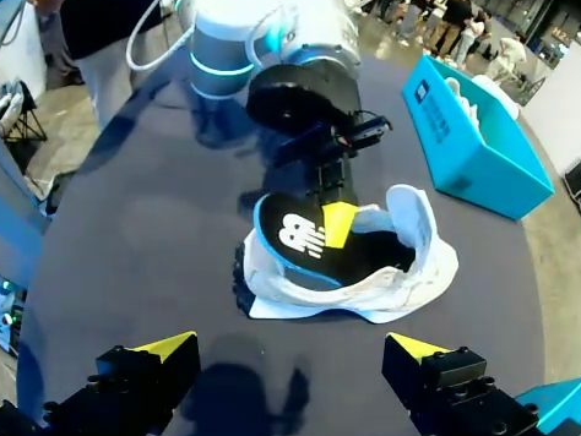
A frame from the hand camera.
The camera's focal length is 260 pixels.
(1) distance camera the surface at x=501, y=189
(Unit: inches) Number only.
Solution: 15.3
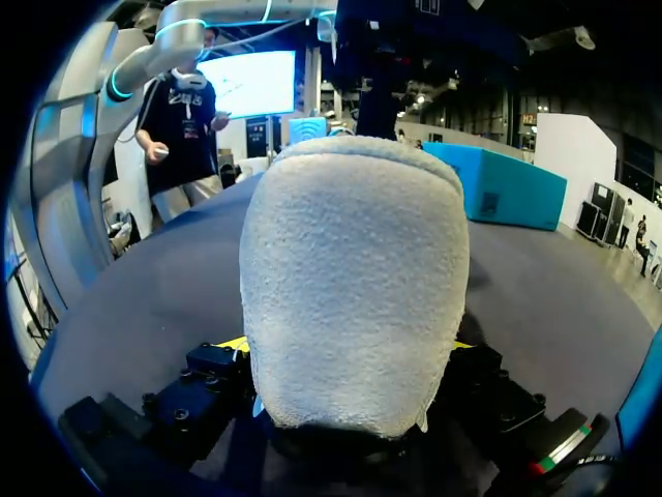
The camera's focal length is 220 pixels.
(2) distance camera the surface at x=500, y=346
(Unit: inches) Number only.
Solution: 5.0
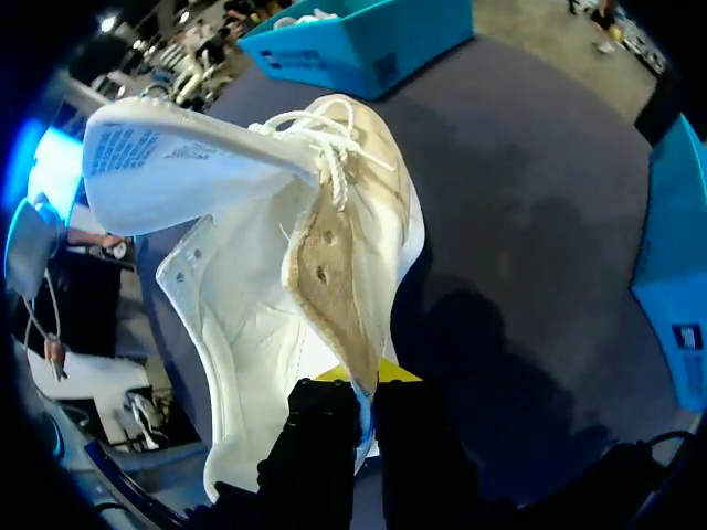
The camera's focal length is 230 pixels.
(3) distance camera the surface at x=558, y=341
(Unit: inches) Number only.
Solution: 6.4
